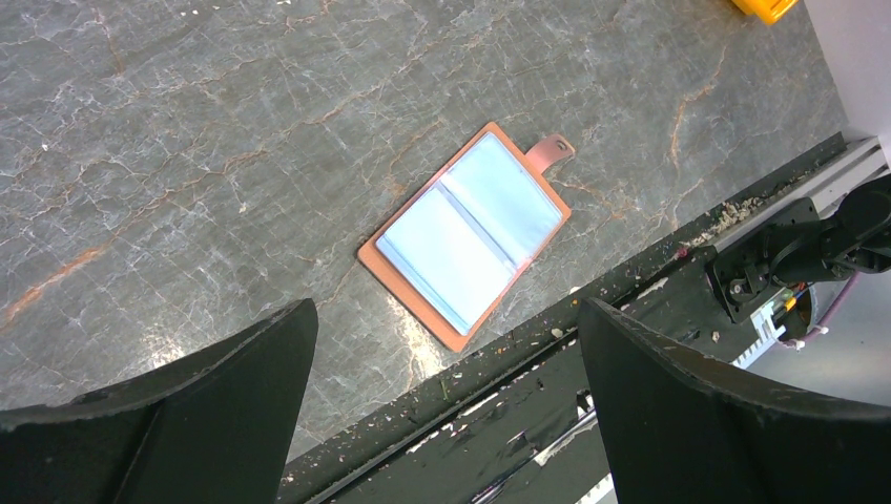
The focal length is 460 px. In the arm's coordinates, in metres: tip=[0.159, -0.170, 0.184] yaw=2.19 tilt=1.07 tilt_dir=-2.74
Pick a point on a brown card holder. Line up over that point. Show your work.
Brown card holder: at (552, 149)
Where the gripper would land: (350, 317)
Gap right in the image ≈ 0.152 m
Gap up in the image ≈ 0.135 m
Image right, in the arm's axes = (cos(yaw), sin(yaw)) = (cos(2.19), sin(2.19)) = (-0.580, 0.814)
Image up, in the arm's axes = (-sin(yaw), cos(yaw)) = (-0.814, -0.580)
Move = gap right · image right + gap up · image up = 0.152 · (-0.580, 0.814) + 0.135 · (-0.814, -0.580) = (-0.198, 0.045) m
Target = tip + move = (0.159, -0.170) + (-0.198, 0.045) = (-0.039, -0.125) m
Distance to move = √((-0.198)² + 0.045²) = 0.203 m
Lined up before the move (within 0.02 m)? 0.203 ≥ 0.02, so no
